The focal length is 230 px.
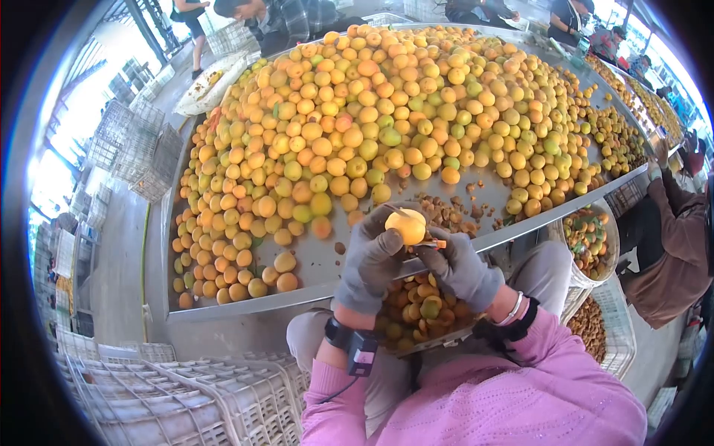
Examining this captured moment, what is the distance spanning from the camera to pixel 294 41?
0.768m

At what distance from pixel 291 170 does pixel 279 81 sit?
0.236 m

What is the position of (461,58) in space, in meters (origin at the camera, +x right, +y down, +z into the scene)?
(0.208, -0.402, 0.413)

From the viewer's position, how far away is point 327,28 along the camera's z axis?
2.731 ft

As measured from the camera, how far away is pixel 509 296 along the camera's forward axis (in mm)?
274

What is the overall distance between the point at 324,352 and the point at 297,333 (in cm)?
7.7

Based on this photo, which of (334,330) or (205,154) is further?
(205,154)

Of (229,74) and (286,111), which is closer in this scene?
(286,111)

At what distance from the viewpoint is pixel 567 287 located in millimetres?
342

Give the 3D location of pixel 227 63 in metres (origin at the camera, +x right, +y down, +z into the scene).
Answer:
(-0.714, -0.780, 0.718)

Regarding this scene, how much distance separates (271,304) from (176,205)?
490 mm

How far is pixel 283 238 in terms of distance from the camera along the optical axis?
1.477 ft

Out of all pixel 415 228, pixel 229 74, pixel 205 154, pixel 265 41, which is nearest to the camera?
pixel 415 228

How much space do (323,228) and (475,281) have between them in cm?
29.8

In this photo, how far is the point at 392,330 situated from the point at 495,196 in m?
0.425

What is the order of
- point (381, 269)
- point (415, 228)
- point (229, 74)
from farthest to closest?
point (229, 74)
point (381, 269)
point (415, 228)

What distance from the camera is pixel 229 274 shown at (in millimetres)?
426

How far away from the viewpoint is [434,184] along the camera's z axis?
511 millimetres

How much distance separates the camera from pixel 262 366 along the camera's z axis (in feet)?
1.632

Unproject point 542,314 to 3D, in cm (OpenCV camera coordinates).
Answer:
(25.9, 14.0, 26.4)

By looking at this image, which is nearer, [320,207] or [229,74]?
[320,207]

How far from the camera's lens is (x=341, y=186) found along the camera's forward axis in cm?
47.7

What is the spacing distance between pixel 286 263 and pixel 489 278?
36.6 centimetres
